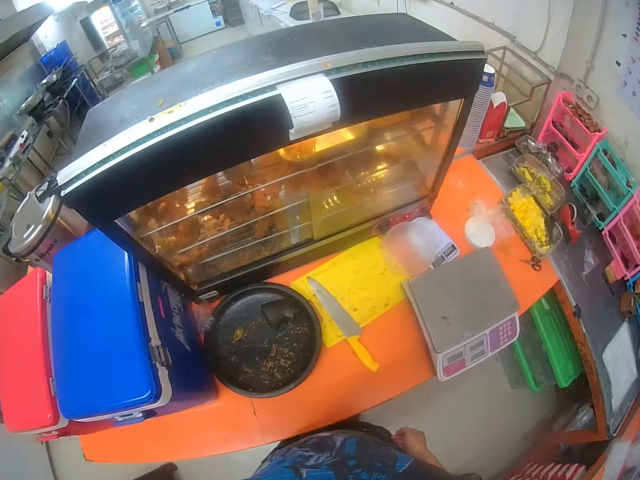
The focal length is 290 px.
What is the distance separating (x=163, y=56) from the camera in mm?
3026

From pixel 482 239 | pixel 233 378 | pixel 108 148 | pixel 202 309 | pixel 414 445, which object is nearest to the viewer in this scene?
pixel 108 148

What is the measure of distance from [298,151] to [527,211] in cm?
97.2

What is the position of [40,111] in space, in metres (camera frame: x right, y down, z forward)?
(-3.203, -1.556, 1.845)

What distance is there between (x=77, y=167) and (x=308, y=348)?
2.430 ft

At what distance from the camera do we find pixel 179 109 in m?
0.359

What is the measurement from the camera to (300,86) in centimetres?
38.8

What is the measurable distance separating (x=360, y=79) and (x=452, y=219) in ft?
1.956

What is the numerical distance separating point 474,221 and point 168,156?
3.282ft

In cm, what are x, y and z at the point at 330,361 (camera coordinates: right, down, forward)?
(3.7, 35.0, 77.4)

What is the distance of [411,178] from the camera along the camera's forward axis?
0.916 metres

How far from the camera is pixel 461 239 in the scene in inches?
37.41

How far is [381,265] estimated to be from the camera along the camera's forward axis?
0.932 metres

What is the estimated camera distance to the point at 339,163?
0.717 m

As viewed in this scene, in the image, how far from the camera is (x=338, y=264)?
93.2 cm

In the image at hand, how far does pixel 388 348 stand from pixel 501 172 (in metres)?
0.921

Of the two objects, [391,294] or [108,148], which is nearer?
[108,148]

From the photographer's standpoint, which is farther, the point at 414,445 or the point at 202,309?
the point at 202,309

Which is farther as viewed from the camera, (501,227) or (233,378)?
(501,227)

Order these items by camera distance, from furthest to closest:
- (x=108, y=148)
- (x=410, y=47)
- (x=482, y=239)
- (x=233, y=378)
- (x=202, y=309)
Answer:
(x=482, y=239) → (x=202, y=309) → (x=233, y=378) → (x=410, y=47) → (x=108, y=148)

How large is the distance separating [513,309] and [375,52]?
2.598ft

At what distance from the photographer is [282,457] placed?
32.9 cm

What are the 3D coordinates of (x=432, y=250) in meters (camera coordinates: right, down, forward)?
(0.388, 0.035, 0.925)
